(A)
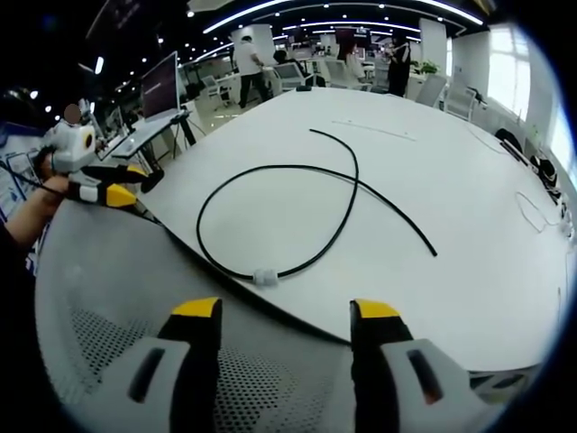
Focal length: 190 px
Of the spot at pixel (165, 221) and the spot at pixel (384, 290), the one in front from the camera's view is the spot at pixel (384, 290).
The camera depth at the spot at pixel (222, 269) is 27.4 centimetres.
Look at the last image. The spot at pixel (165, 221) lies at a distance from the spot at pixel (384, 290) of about 44.7 centimetres.
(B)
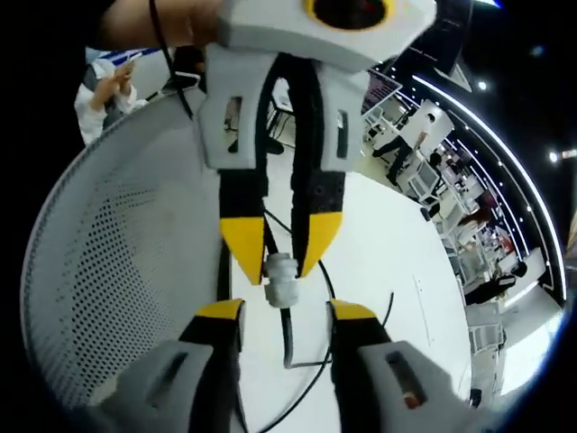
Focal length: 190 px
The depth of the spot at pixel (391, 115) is 450.1 centimetres.
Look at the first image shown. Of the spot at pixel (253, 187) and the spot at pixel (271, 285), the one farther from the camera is the spot at pixel (253, 187).
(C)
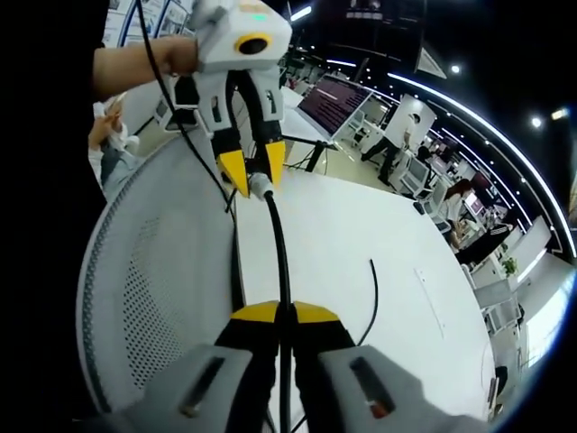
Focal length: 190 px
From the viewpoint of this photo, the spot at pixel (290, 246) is 42.6 centimetres away.
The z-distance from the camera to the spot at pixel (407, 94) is 388.8 centimetres.
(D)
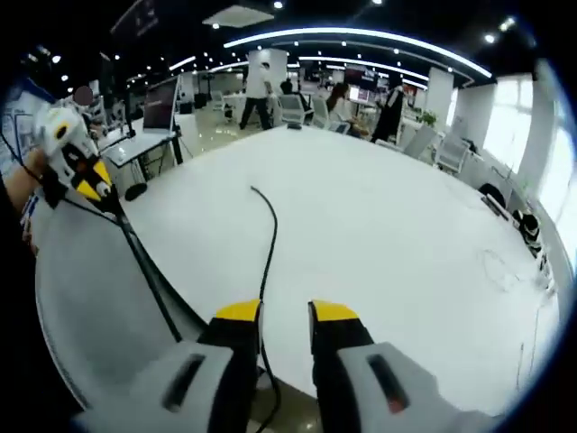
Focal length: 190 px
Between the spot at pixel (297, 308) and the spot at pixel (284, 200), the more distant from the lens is the spot at pixel (284, 200).
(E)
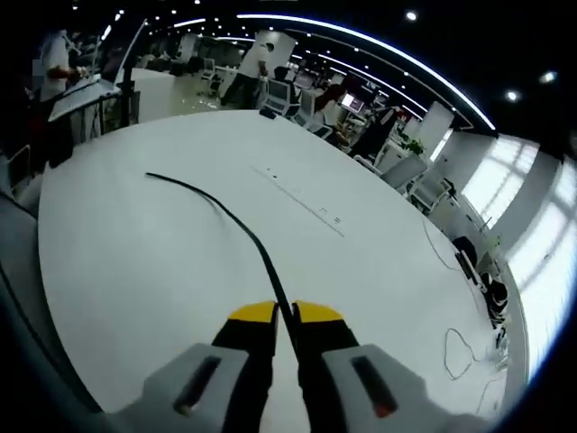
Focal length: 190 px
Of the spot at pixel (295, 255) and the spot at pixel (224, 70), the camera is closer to the spot at pixel (295, 255).
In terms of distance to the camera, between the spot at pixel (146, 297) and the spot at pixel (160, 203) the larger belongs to the spot at pixel (160, 203).
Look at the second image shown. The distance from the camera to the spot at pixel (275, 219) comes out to 39.1 centimetres.
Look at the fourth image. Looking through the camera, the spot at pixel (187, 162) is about 68.3 centimetres away.
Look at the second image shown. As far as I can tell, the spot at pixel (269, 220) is 38.2 centimetres from the camera.
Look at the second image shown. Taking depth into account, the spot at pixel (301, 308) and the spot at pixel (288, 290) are 23.7 centimetres apart.
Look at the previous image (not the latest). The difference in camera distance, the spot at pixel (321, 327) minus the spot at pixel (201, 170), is -55.2 centimetres.
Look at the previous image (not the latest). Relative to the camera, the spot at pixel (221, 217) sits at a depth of 44.1 centimetres.
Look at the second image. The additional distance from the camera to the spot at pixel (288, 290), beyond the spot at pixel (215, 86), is 3.5 centimetres.
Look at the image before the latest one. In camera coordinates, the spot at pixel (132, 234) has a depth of 38.5 centimetres.
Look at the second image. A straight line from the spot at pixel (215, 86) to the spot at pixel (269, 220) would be 32.6 centimetres long.
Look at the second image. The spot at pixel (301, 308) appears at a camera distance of 30.2 centimetres.
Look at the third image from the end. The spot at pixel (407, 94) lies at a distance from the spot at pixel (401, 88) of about 26.4 centimetres.
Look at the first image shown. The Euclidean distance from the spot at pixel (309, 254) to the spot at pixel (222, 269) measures 13.5 centimetres.
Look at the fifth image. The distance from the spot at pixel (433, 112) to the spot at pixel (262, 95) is 424.7 centimetres.
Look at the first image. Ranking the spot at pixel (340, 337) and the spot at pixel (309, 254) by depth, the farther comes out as the spot at pixel (309, 254).
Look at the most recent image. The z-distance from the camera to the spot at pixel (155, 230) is 26.4 centimetres.
